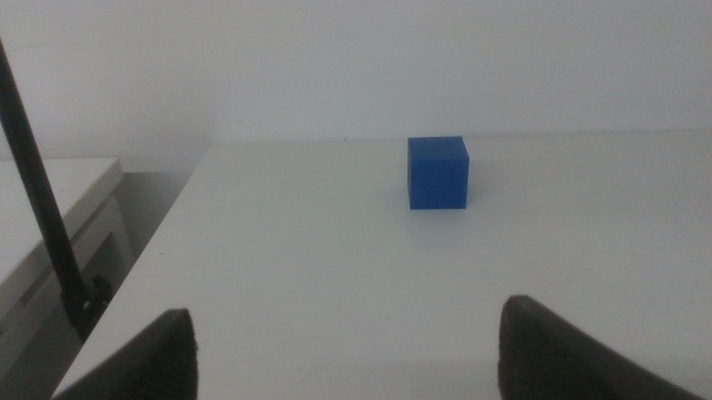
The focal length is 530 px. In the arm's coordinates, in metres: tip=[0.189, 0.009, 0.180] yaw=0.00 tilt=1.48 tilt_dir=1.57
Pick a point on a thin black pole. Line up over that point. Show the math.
Thin black pole: at (21, 159)
Going straight down, the gripper lands: below the image
Gap right in the image ≈ -0.239 m
Gap up in the image ≈ 0.288 m
Image right, in the arm's axes = (cos(yaw), sin(yaw)) = (cos(0.00), sin(0.00)) = (1.000, 0.000)
Image up, in the arm's axes = (-sin(yaw), cos(yaw)) = (0.000, 1.000)
Move = gap right × image right + gap up × image up = -0.239 × (1.000, 0.000) + 0.288 × (0.000, 1.000) = (-0.239, 0.288) m
New position = tip + move = (0.189, 0.009) + (-0.239, 0.288) = (-0.050, 0.297) m
Distance to move = √((-0.239)² + 0.288²) = 0.374 m
Lined up already (within 0.02 m)? 0.374 ≥ 0.02, so no
